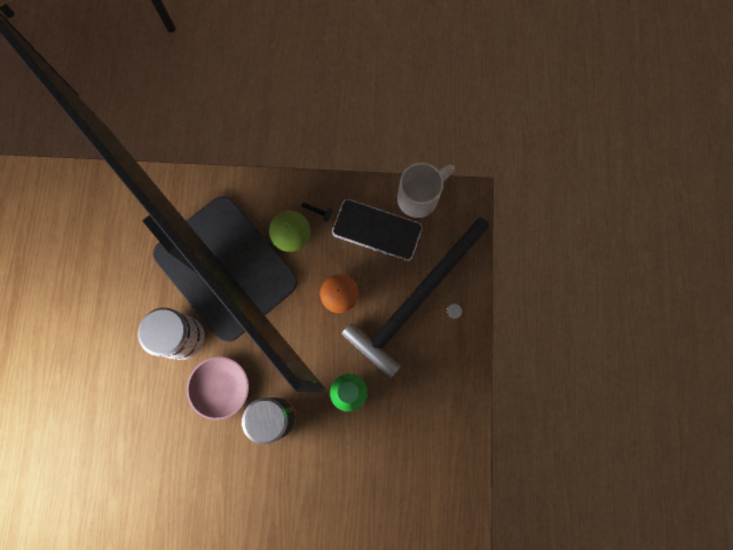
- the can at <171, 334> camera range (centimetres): 87.7
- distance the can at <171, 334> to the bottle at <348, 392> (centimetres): 28.6
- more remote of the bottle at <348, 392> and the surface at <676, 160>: surface at <676, 160>
